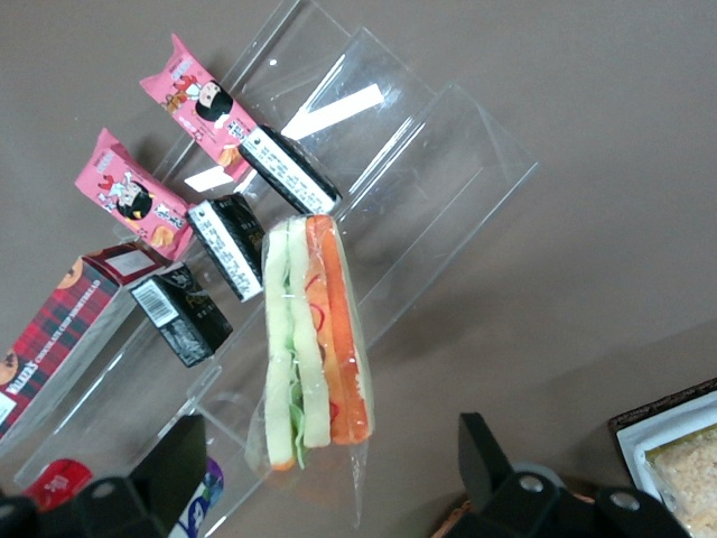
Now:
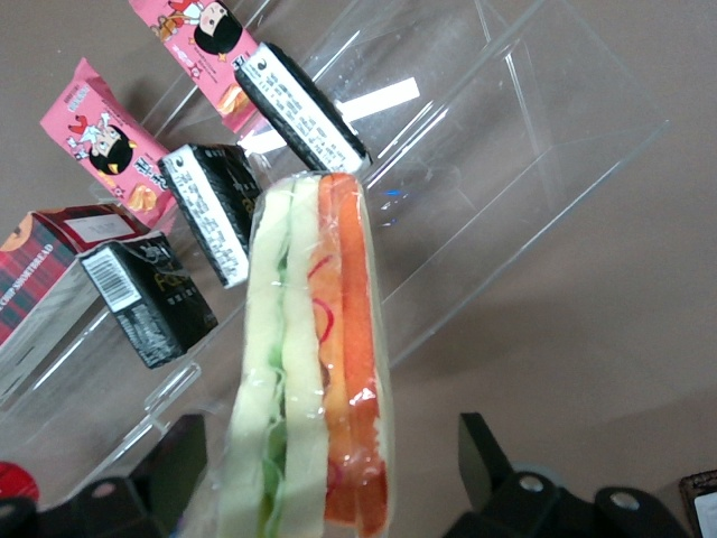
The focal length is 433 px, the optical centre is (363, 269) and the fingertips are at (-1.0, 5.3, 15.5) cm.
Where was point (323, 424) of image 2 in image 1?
[324, 380]
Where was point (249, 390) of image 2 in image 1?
[275, 364]
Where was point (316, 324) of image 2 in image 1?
[313, 320]
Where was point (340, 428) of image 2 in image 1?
[334, 382]
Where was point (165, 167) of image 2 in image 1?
[190, 217]
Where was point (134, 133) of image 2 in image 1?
[153, 186]
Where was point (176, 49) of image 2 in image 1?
[182, 119]
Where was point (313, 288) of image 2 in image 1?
[309, 296]
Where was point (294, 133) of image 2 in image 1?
[283, 187]
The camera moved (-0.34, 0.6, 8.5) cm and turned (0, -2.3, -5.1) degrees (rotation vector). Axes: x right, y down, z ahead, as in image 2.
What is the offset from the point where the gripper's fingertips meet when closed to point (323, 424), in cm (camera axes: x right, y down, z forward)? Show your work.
Match in image 1: (324, 380)
Lens distortion: small
Corrected for the turn = (324, 380) rotated by (0, 2.3, 5.1) degrees = (332, 377)
Parallax in y = 377 − 424 = -47 px
Pixels from centre = 377 − 269 = 108 px
Depth = (focal length × move down − pixels from centre × move ahead) ÷ parallax = (433 × 0.6 − 108 × 8.5) ÷ (-47) = (259.8 − 918) ÷ (-47) = -658.2 ÷ (-47) = 14.0 cm
Right of the camera = (x − centre x) × depth ÷ focal length = (323 − 363) × 14.0 ÷ 433 = -1.3 cm
Down from the camera = (y − centre y) × depth ÷ focal length = (424 − 269) × 14.0 ÷ 433 = 5.0 cm
From the fingertips = (right, down, depth) − fingertips = (-1.3, 5.0, 14.0) − (-1.0, 5.3, 15.5) = (-0.3, -0.3, -1.5) cm
Is that point where the fingertips would close? yes
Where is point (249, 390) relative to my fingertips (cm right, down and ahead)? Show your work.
Match in image 1: (275, 364)
Lens distortion: small
Corrected for the turn = (275, 364) rotated by (0, 2.3, 5.1) degrees = (285, 356)
Parallax in x = 285 − 249 = 36 px
Pixels from centre = 285 − 363 = -78 px
Depth = (focal length × move right − pixels from centre × move ahead) ÷ parallax = (433 × (-0.34) − (-78) × 8.5) ÷ 36 = (-147.22 − (-663)) ÷ 36 = 515.78 ÷ 36 = 14.3 cm
Right of the camera = (x − centre x) × depth ÷ focal length = (249 − 363) × 14.3 ÷ 433 = -3.8 cm
Down from the camera = (y − centre y) × depth ÷ focal length = (390 − 269) × 14.3 ÷ 433 = 4.0 cm
From the fingertips = (right, down, depth) − fingertips = (-3.8, 4.0, 14.3) − (-1.0, 5.3, 15.5) = (-2.8, -1.3, -1.2) cm
Is that point where the fingertips would close? maybe
